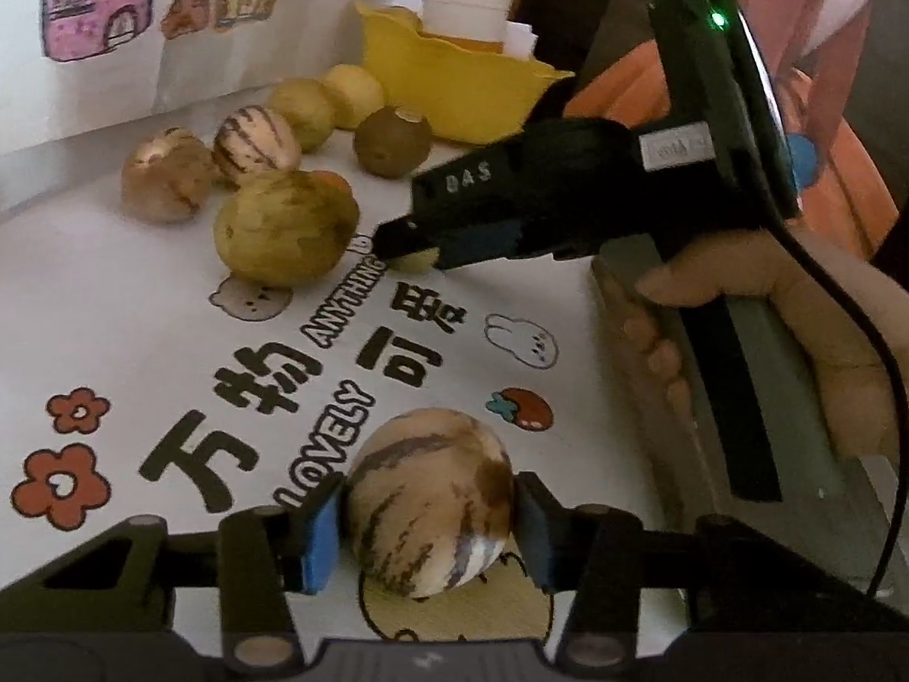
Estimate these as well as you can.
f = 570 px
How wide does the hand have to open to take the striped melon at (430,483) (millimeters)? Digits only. 40
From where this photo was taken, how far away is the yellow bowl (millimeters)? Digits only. 459
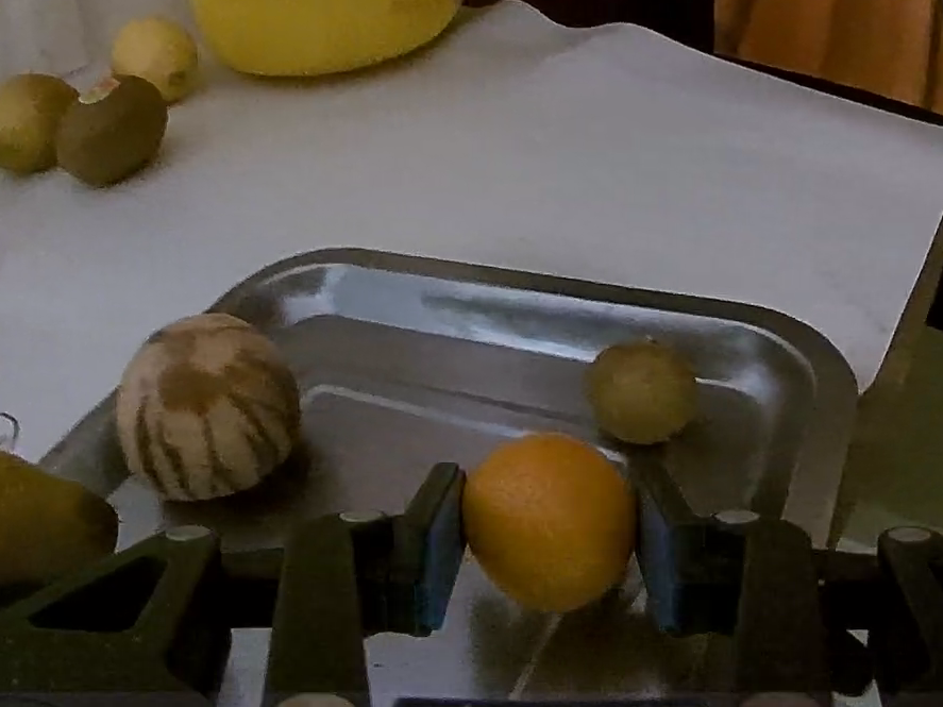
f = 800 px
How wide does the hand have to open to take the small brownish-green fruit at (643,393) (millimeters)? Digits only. 27
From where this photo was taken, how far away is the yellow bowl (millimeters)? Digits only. 385
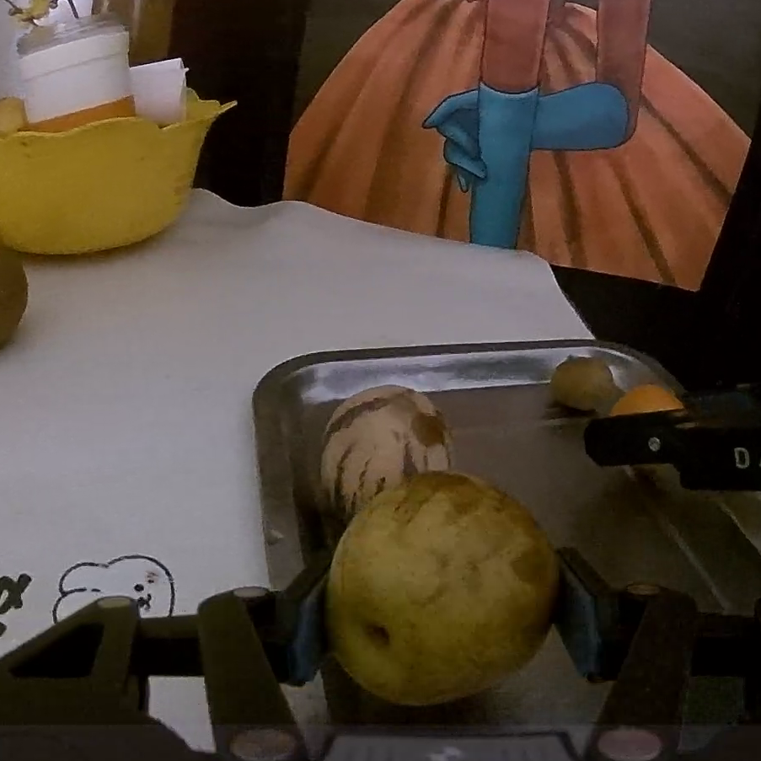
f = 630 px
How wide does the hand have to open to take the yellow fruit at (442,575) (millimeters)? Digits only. 50
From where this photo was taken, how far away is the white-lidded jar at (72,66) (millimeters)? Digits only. 299
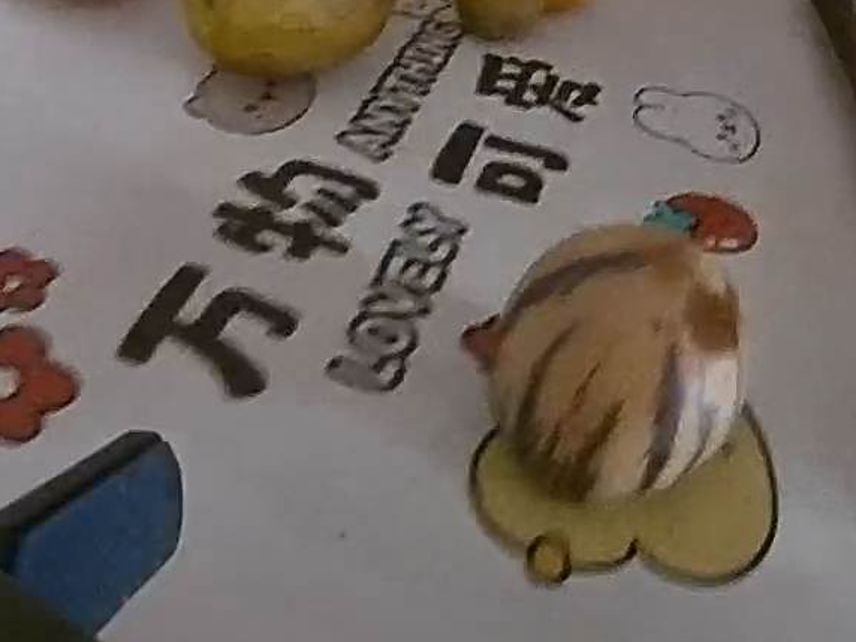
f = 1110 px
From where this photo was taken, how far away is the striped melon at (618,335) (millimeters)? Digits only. 188
